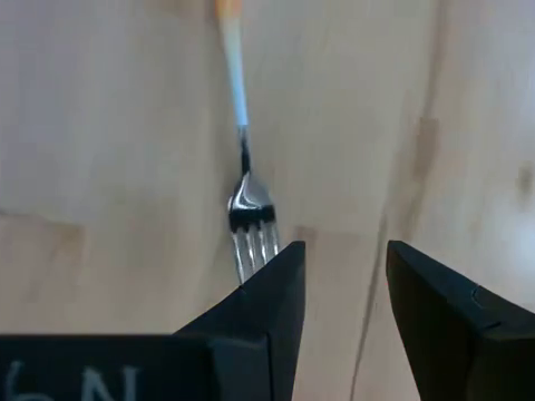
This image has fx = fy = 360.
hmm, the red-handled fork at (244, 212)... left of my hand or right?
I'm going with left.
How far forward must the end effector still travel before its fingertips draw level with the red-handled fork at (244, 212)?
That'd be 5.8 centimeters.
